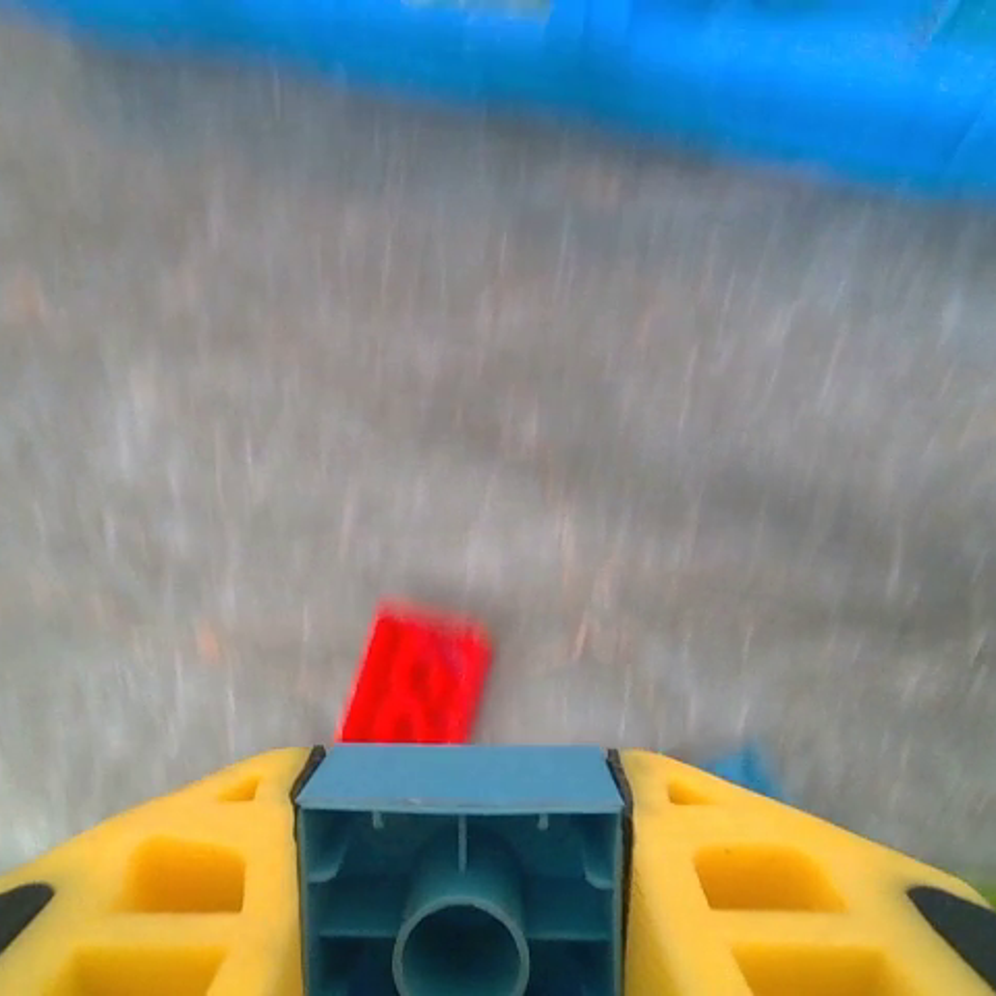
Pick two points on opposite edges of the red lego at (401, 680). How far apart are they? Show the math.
Real span ≈ 3.5 cm
Opposite edges: (358, 669), (481, 701)
Span in pixels = √((481 − 358)² + (701 − 669)²) = 127 px
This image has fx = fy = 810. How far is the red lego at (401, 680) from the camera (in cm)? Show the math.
Distance from the camera = focal length × real span ÷ span in pixels = 810 × 3.5 ÷ 127 = 22.3 cm
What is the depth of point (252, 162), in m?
0.34
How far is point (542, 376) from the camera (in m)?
0.27
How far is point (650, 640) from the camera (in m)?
0.24
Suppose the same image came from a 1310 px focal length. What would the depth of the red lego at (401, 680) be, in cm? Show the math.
Distance from the camera = focal length × real span ÷ span in pixels = 1310 × 3.5 ÷ 127 = 36.1 cm
